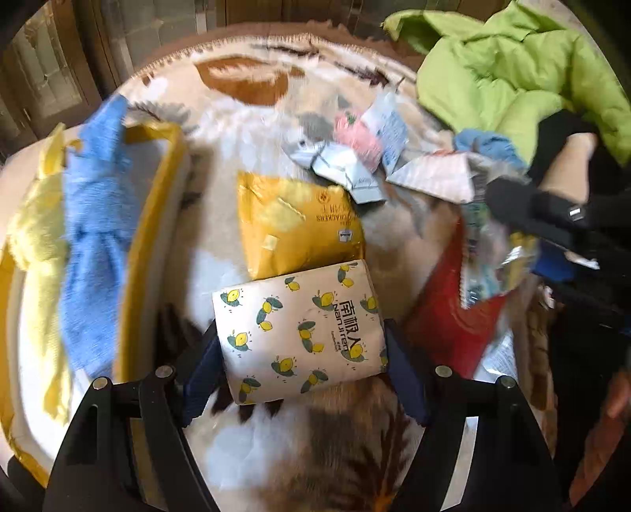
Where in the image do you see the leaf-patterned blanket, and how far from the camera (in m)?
(245, 126), 0.188 m

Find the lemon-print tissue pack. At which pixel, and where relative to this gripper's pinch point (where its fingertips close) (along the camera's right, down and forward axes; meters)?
(299, 331), offset (-0.002, -0.005, -0.033)

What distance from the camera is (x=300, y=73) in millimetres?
213

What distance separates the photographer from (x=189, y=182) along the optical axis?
16.5 cm

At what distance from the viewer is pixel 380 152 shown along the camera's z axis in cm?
16.1

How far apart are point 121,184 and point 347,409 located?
0.637 ft

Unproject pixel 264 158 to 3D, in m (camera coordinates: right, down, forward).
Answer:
(-0.031, -0.077, 0.176)

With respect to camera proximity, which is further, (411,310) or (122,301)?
(411,310)

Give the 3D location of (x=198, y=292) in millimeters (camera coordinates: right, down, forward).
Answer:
(-65, 21, 139)

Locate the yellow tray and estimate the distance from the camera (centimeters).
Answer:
(152, 236), 11.4 centimeters

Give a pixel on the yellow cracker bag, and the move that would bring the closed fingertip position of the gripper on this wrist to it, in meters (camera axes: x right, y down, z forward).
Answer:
[296,228], offset (-0.004, -0.050, -0.004)

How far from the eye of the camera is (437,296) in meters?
0.141

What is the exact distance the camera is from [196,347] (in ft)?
0.284

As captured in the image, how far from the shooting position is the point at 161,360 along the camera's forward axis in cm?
12.0

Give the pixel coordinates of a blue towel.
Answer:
[94,236]

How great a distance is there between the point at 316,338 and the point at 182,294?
91 mm

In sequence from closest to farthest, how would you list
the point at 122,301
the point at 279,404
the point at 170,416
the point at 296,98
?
the point at 170,416 < the point at 122,301 < the point at 279,404 < the point at 296,98

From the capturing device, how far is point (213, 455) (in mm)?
100

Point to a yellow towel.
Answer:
[35,236]

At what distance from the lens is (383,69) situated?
0.263 metres

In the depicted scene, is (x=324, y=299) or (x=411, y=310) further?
(x=411, y=310)

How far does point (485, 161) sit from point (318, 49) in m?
0.298

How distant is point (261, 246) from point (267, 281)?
0.026 metres
